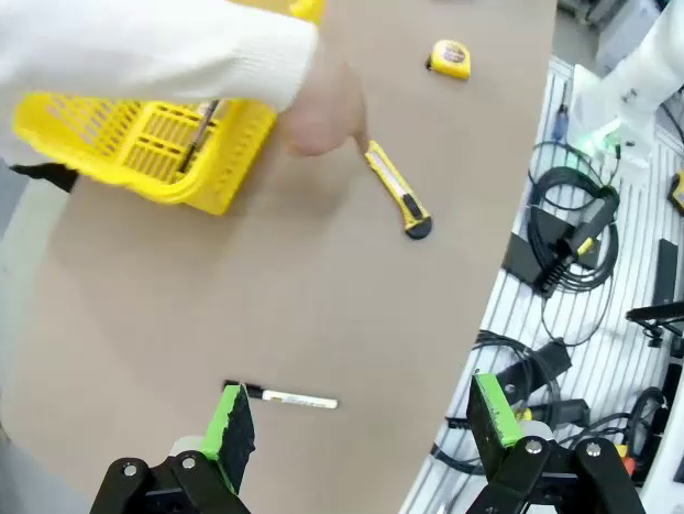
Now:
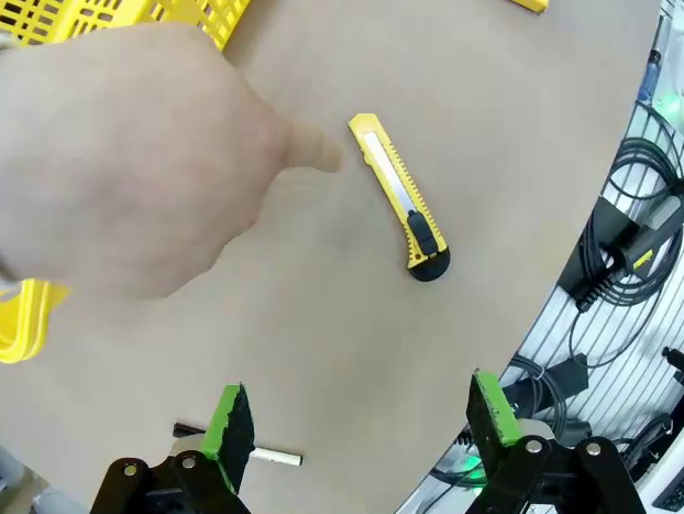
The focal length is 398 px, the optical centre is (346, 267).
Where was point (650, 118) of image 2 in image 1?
[569, 153]
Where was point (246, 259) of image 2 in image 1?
[296, 231]
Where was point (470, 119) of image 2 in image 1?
[431, 141]
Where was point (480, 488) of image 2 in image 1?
hidden
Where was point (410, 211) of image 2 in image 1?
[403, 194]
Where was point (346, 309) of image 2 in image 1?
[367, 263]
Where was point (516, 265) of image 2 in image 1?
[478, 227]
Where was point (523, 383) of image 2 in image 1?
[515, 366]
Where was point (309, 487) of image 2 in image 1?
[345, 436]
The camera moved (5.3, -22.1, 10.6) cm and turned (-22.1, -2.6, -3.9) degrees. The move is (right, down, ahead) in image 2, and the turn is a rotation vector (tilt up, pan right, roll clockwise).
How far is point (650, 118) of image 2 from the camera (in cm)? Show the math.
Match in image 1: (569, 153)
Lens distortion: too large to triangulate
Depth ≈ 43.1 cm
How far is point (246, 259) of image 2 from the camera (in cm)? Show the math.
Match in image 1: (296, 231)
Lens distortion: small
Without the rotation = (296, 231) rotated by (22.1, 2.6, 3.9) degrees = (318, 59)
Parallax in y = 59 - 259 = -200 px
Pixels from centre = 59 - 267 = -208 px
Depth = (focal length · move down - pixels from centre · move ahead) / parallax = (398 · (-22.1) - (-208) · 10.6) / (-200) = (-8795.8 - (-2204.8)) / (-200) = -6591 / (-200) = 33.0 cm
